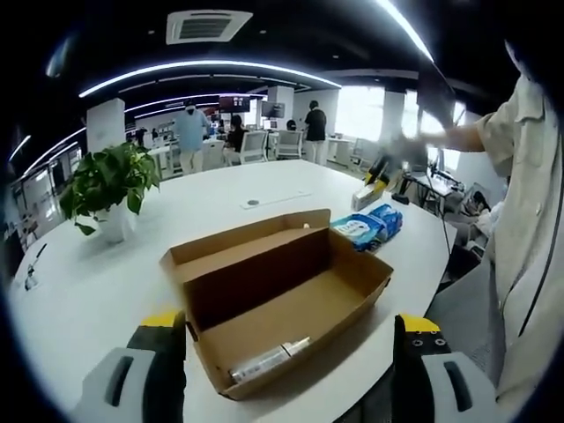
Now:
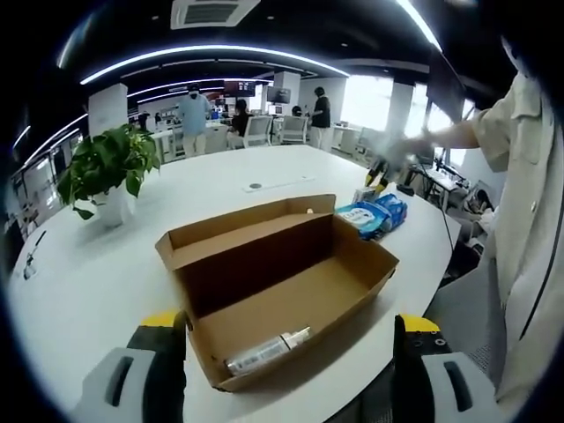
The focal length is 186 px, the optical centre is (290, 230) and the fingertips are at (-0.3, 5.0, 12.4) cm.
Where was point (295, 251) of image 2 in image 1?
[293, 265]
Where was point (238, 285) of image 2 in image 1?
[239, 299]
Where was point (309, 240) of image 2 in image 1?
[306, 254]
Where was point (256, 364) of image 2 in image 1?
[258, 372]
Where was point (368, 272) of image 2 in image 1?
[364, 282]
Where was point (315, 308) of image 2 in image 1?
[314, 319]
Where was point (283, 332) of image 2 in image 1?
[284, 342]
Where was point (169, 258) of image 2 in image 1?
[172, 274]
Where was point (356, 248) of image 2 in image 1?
[352, 260]
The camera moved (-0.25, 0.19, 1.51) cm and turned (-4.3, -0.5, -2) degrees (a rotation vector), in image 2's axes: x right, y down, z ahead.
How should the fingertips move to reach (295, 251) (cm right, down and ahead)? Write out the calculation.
In image 1: (293, 265)
Lens distortion: small
Without the rotation = (293, 265) rotated by (4.3, 0.5, 2) degrees = (294, 251)
Disparity in x = 294 - 295 = -1 px, too small to triangulate
Estimated depth: about 32.3 cm
Right of the camera = (x - centre x) * depth / focal length = (295 - 290) * 32.3 / 186 = 0.9 cm
Down from the camera = (y - centre y) * depth / focal length = (251 - 230) * 32.3 / 186 = 3.6 cm
From the fingertips = (right, down, depth) - fingertips = (0.9, 3.6, 32.3) - (-0.3, 5.0, 12.4) = (1.2, -1.4, 19.9) cm
Would the fingertips close on that exact spot? no
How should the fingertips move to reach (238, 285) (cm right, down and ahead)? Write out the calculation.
In image 1: (239, 299)
Lens distortion: small
Without the rotation = (239, 299) rotated by (4.3, 0.5, 2) degrees = (240, 282)
Disparity in y = 282 - 285 = -3 px, too small to triangulate
Estimated depth: about 27.7 cm
Right of the camera: about -8.3 cm
Down from the camera: about 8.8 cm
From the fingertips = (right, down, depth) - fingertips = (-8.3, 8.8, 27.7) - (-0.3, 5.0, 12.4) = (-8.0, 3.8, 15.3) cm
Would the fingertips close on that exact spot? no
